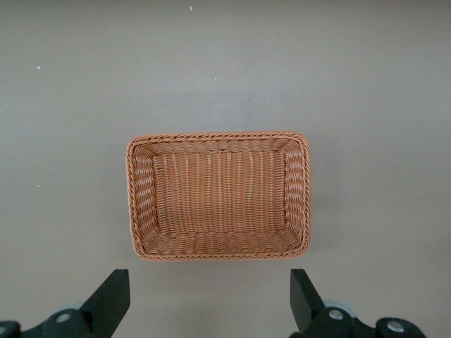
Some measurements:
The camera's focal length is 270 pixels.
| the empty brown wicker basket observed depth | 51 centimetres. |
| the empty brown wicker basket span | 34 centimetres. |
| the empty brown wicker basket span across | 24 centimetres. |
